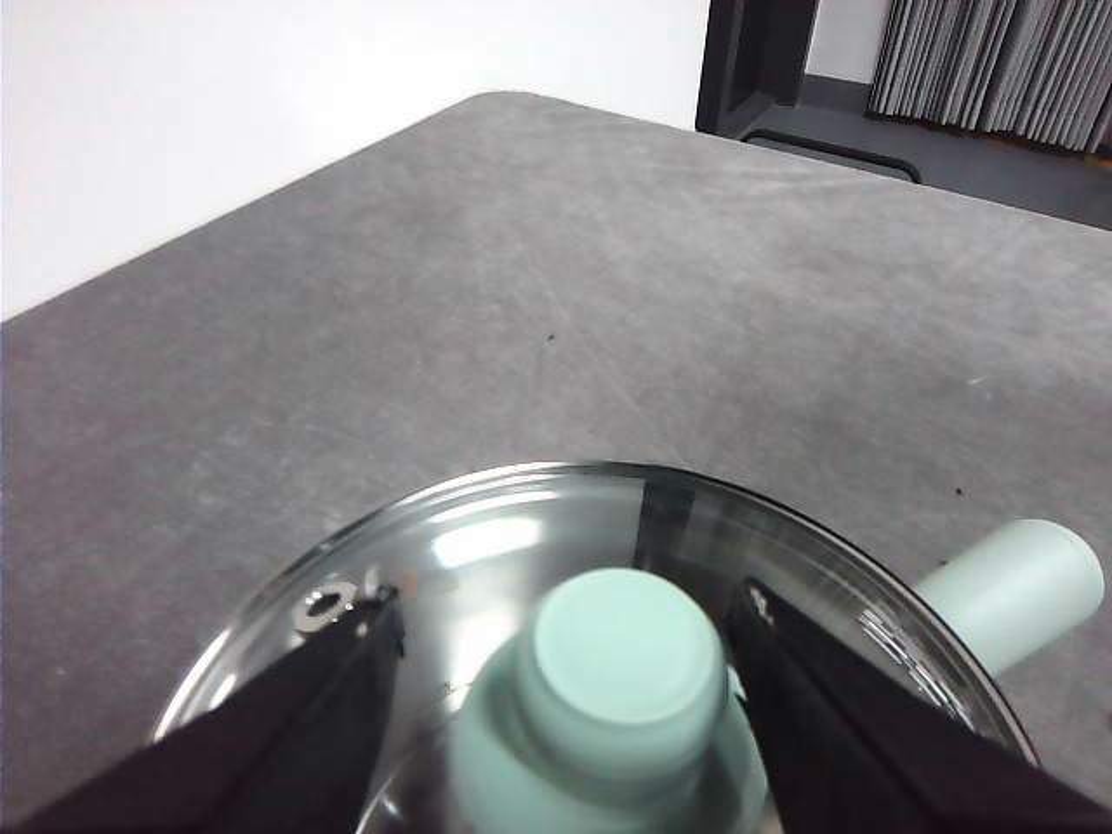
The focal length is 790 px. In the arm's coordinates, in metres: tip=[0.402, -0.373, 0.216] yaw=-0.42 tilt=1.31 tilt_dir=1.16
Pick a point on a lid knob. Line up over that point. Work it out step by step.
Lid knob: at (626, 652)
Where the gripper would land: (574, 607)
Gap right in the picture ≈ 0.008 m
Gap up in the picture ≈ -0.012 m
Picture right, in the arm's axes = (cos(yaw), sin(yaw)) = (cos(-0.42), sin(-0.42)) = (0.913, -0.408)
Picture up, in the arm's axes = (-sin(yaw), cos(yaw)) = (0.408, 0.913)
Move = gap right · picture right + gap up · picture up = 0.008 · (0.913, -0.408) + (-0.012) · (0.408, 0.913) = (0.002, -0.014) m
Goal = tip + move = (0.402, -0.373) + (0.002, -0.014) = (0.404, -0.387) m
Distance to move = √(0.002² + (-0.014)²) = 0.014 m
Lined up before the move (within 0.02 m)? 0.014 < 0.02, so yes
